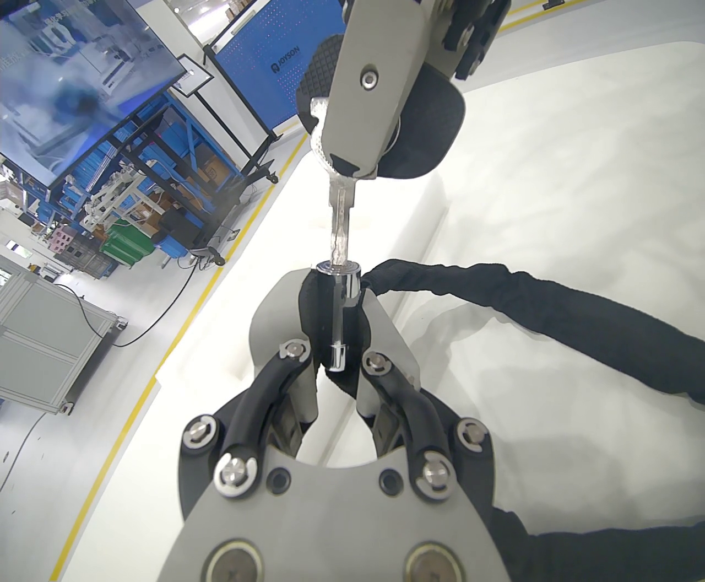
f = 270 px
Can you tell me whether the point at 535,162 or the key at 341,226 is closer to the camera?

The key at 341,226.

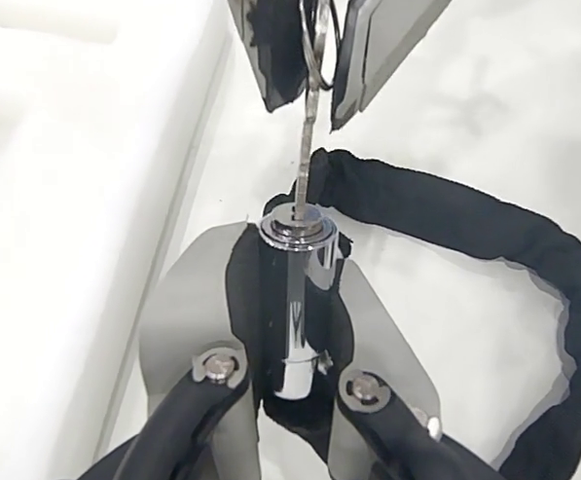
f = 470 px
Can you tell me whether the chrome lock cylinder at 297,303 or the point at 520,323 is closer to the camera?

The chrome lock cylinder at 297,303.

